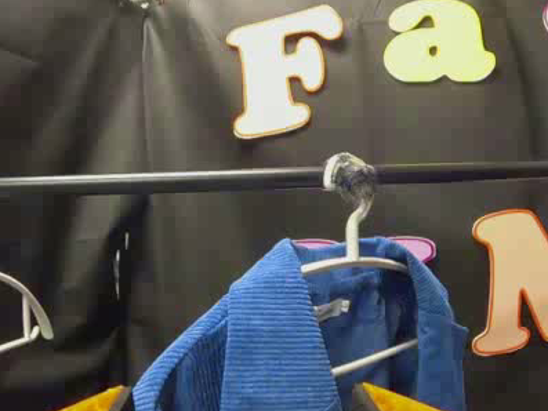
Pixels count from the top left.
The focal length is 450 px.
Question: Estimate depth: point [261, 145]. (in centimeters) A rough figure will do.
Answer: That's 91 cm.

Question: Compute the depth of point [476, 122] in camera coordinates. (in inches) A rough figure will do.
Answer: That's 29 in.

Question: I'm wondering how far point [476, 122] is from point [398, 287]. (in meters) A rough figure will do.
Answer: I get 0.53 m.

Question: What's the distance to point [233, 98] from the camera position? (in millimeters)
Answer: Looks like 954 mm.

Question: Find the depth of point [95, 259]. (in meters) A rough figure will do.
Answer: 0.84 m.

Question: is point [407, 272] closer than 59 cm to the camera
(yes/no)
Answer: yes

